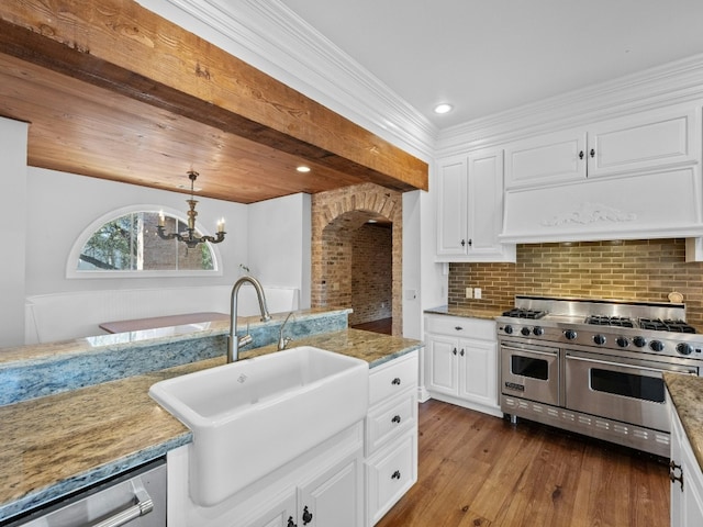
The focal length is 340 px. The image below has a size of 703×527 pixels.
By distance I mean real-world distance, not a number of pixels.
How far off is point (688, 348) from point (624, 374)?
40 cm

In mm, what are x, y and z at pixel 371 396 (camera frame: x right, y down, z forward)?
(100, 654, 1646)

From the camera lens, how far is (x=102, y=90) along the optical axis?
2094 millimetres

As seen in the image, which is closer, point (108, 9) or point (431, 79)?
point (108, 9)

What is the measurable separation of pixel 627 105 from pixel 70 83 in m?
3.79

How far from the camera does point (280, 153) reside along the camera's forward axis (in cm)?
317

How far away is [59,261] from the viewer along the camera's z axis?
13.4ft

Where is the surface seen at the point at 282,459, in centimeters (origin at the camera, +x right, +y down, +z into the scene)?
(-23, 65, 112)

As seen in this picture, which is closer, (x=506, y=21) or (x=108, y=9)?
(x=108, y=9)

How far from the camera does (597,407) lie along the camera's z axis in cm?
244

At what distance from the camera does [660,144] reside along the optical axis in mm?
2398

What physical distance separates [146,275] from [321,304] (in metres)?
2.53

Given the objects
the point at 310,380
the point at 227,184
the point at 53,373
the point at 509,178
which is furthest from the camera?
the point at 227,184

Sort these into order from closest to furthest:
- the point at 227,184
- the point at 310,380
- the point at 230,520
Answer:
the point at 230,520
the point at 310,380
the point at 227,184

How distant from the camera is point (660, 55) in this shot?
7.07 ft

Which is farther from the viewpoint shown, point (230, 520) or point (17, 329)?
point (17, 329)

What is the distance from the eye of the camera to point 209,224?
542cm

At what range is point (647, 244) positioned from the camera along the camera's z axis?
106 inches

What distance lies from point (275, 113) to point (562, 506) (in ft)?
8.92

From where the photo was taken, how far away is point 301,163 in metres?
3.44

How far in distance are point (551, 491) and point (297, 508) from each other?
66.4 inches

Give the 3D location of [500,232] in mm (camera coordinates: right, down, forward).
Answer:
(1360, -286, 3072)

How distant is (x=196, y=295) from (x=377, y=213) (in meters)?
3.19
